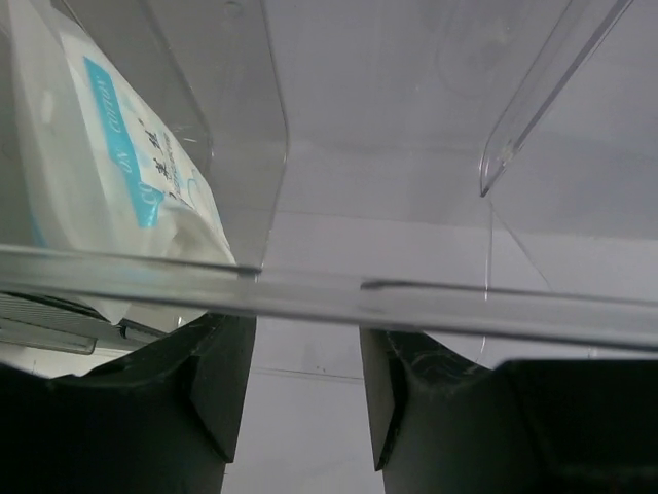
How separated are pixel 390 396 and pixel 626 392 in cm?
5.6

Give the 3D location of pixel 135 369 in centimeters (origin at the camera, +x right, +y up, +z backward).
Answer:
(-3.4, -2.2, -7.3)

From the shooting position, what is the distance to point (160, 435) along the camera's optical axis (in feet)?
0.214

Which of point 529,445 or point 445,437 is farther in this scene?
point 445,437

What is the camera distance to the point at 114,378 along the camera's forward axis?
6.6cm

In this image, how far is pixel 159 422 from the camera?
0.065 m

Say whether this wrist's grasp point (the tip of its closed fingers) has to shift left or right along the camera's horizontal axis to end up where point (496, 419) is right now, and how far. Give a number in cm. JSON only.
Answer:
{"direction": "right", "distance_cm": 2.3}

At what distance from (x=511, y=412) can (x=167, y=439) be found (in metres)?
0.056

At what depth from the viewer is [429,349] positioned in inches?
3.42

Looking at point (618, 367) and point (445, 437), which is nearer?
point (618, 367)

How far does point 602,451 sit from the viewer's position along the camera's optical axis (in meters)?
0.029

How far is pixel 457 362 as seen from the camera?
7.9 centimetres

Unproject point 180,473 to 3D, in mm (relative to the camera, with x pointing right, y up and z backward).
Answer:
(-27, -43, -77)

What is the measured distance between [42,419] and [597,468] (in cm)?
5.2

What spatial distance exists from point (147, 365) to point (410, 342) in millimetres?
55

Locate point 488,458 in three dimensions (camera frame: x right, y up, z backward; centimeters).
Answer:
(1.8, -2.2, -4.3)

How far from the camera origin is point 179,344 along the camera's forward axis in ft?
0.298

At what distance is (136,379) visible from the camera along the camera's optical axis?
2.56 inches

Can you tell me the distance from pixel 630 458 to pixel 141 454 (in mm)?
62

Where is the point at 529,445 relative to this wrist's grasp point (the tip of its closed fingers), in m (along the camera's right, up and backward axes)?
(0.023, 0.000, 0.115)

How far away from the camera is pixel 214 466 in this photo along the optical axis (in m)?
0.096

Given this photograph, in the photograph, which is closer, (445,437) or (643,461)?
(643,461)

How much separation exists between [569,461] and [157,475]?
66 mm

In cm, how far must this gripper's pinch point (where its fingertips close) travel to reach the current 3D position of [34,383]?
11.1
